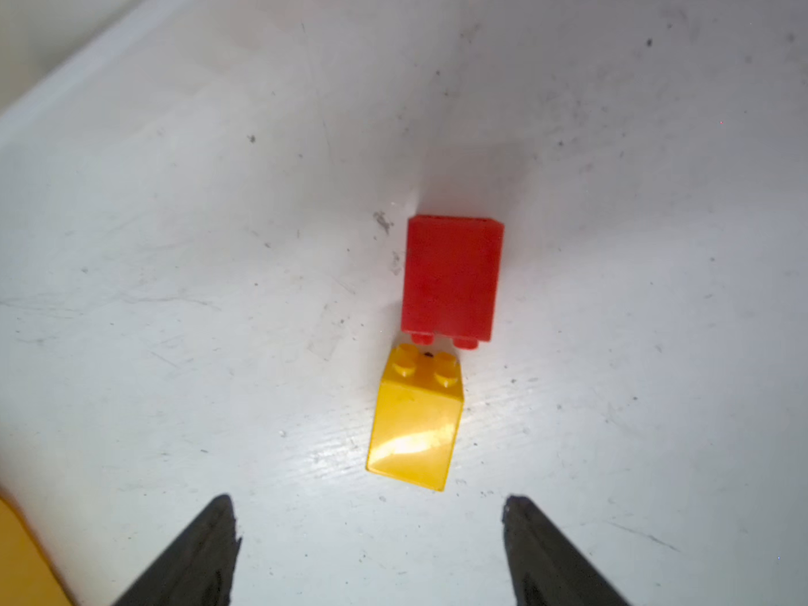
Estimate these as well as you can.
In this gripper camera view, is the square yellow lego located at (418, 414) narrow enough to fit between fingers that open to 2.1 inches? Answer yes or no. yes
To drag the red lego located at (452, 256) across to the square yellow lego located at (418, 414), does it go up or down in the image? down
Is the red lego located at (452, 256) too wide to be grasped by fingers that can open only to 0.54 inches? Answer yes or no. yes
